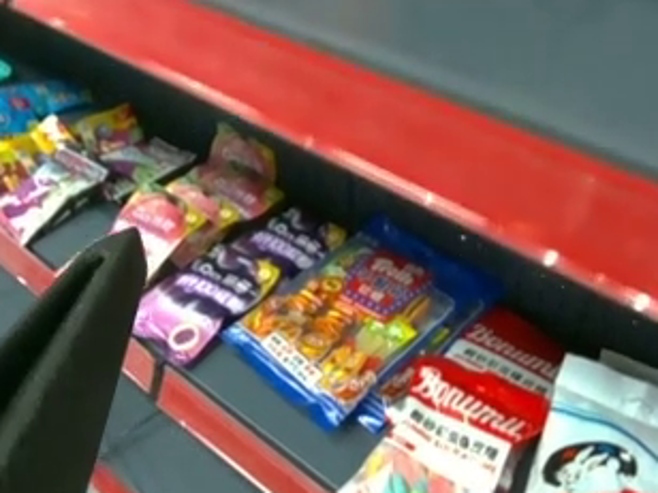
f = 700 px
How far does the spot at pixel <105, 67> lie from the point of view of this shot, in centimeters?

About 110.7 cm.

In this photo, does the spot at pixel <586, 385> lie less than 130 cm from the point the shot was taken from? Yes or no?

Yes.

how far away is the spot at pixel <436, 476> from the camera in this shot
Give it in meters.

About 0.579 m.

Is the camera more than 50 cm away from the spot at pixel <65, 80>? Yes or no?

Yes.

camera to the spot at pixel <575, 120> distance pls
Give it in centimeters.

About 25.9 cm.

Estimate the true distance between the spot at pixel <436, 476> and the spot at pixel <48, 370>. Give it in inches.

About 20.9 in.

